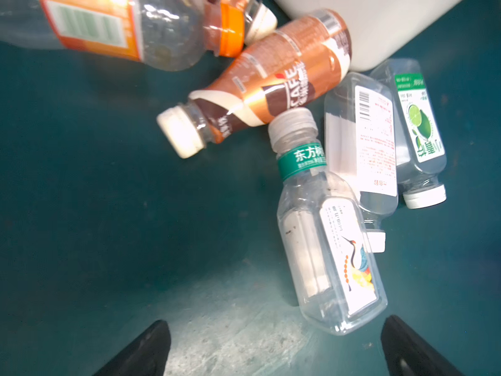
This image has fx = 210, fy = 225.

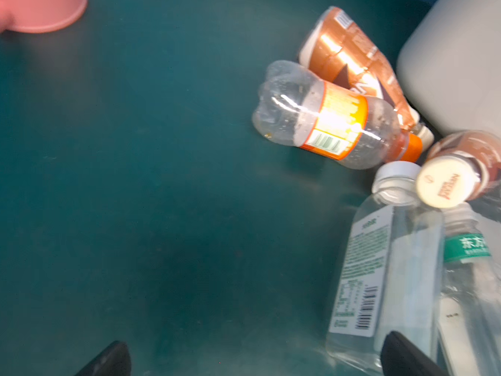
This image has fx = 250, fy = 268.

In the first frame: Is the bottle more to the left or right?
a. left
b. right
b.
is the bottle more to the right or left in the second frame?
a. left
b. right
b.
